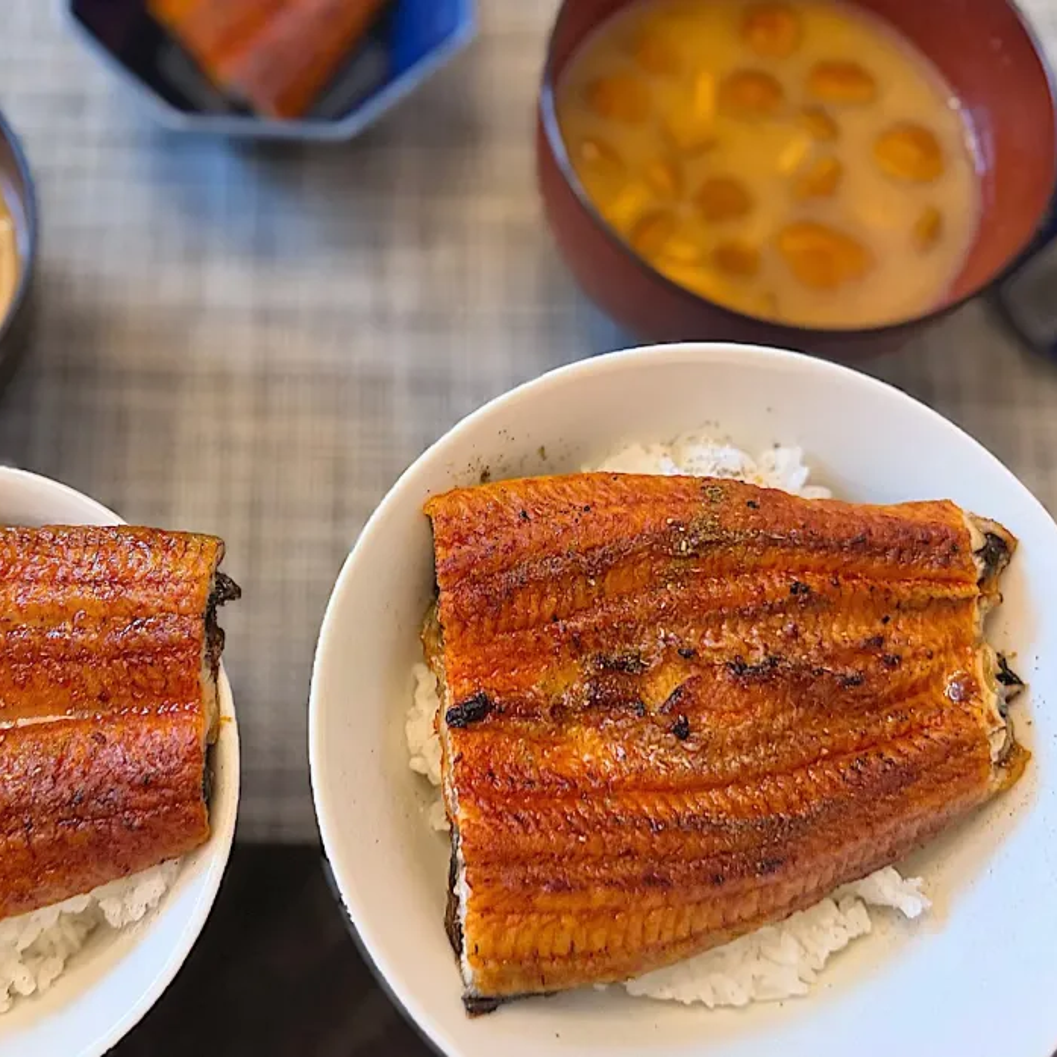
the spot at pixel (x=53, y=707) distance from the grilled eel fillet @ (x=696, y=710):
0.138 metres
the spot at pixel (x=483, y=578) camera depth:
0.410 metres
the grilled eel fillet @ (x=696, y=710) range from camera:
0.408 metres
depth to the spot at pixel (x=53, y=707):
0.407 metres
